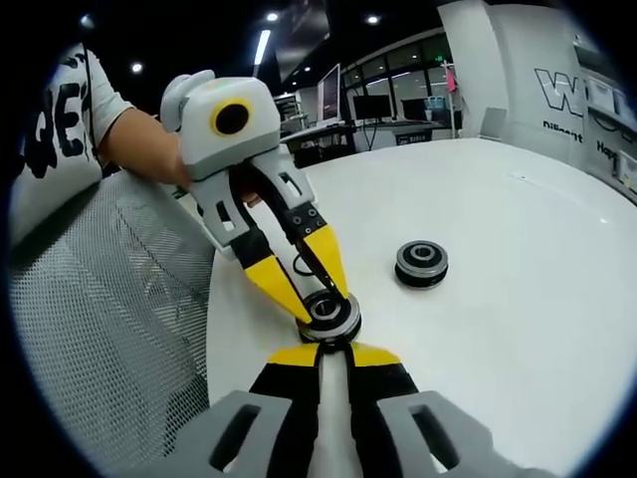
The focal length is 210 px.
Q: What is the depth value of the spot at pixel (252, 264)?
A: Somewhere near 12.2 centimetres.
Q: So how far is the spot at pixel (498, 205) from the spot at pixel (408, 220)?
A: Close to 15.0 centimetres.
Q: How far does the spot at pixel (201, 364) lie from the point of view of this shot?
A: Maybe 14.5 centimetres.
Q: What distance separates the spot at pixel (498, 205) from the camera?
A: Its depth is about 22.6 centimetres.
